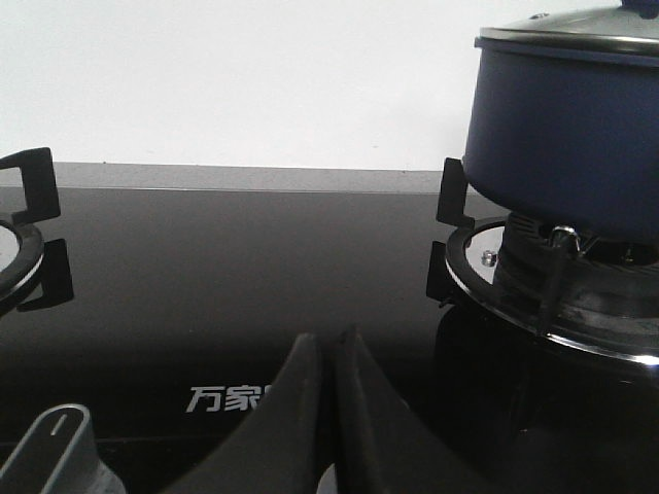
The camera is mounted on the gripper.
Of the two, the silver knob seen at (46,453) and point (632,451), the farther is point (632,451).
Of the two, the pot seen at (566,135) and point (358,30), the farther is point (358,30).
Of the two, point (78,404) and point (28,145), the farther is point (28,145).
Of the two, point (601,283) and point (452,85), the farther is point (452,85).
